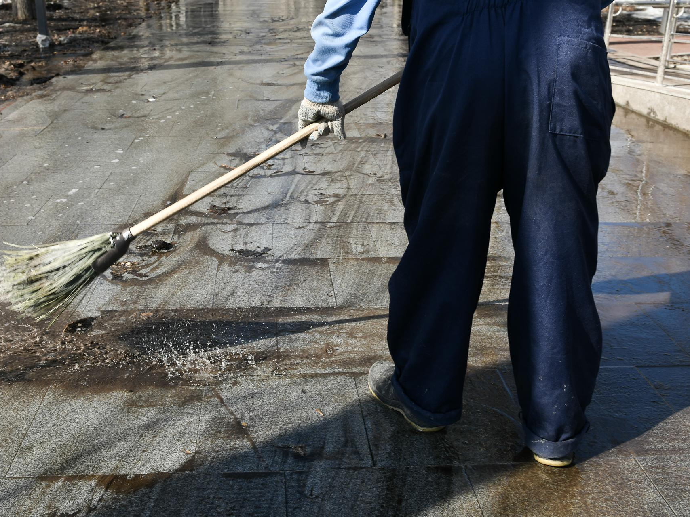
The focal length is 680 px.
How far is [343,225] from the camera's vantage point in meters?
4.40

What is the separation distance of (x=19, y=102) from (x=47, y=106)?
44cm

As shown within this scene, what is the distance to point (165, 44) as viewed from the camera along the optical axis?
11.5 meters

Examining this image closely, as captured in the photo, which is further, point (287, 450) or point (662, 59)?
point (662, 59)

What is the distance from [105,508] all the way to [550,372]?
146 cm

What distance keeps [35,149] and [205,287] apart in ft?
10.6

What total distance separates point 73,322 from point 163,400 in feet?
2.81

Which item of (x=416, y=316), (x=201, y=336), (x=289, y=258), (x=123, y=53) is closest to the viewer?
(x=416, y=316)

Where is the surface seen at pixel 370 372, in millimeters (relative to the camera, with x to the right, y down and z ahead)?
(102, 457, 2733)

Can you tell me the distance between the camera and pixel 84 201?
15.5 feet

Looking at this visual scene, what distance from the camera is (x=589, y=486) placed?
224 cm

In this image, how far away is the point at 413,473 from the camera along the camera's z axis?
2.28m

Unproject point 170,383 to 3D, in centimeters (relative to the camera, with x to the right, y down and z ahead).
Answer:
(-71, 51, 277)

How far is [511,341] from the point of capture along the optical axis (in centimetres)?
232

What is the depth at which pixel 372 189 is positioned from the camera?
5.06 metres

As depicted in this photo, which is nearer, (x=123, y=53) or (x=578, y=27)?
(x=578, y=27)

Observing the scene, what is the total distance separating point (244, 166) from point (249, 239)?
146 centimetres

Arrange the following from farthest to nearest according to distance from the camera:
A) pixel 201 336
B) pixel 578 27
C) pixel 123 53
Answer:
pixel 123 53, pixel 201 336, pixel 578 27

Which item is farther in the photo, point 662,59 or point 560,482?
point 662,59

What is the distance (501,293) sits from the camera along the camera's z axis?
11.8 feet

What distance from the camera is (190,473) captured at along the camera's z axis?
88.4 inches

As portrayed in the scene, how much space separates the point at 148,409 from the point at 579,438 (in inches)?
61.6

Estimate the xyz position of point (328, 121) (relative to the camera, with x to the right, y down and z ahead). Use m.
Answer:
(-0.06, -0.52, 2.59)
